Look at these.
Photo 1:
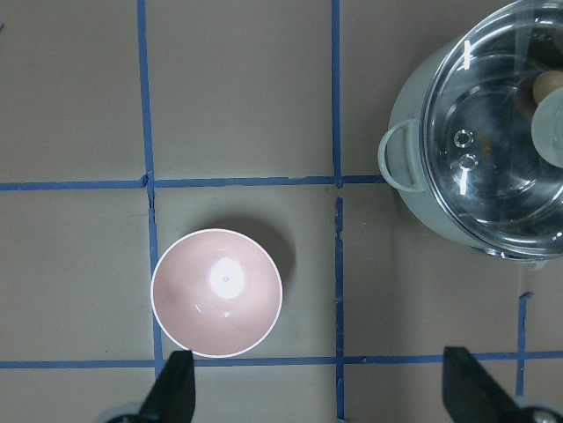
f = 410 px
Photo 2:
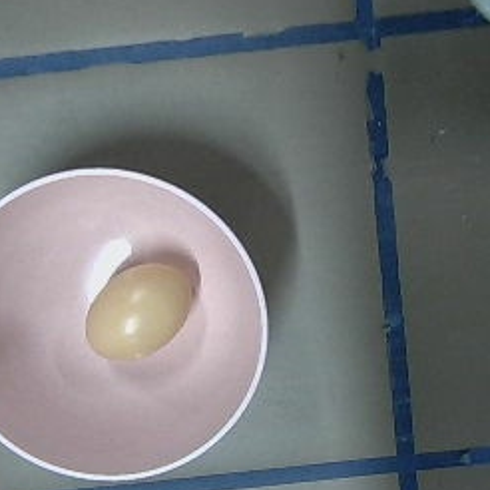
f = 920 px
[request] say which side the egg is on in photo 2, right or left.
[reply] left
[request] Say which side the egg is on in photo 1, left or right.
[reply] right
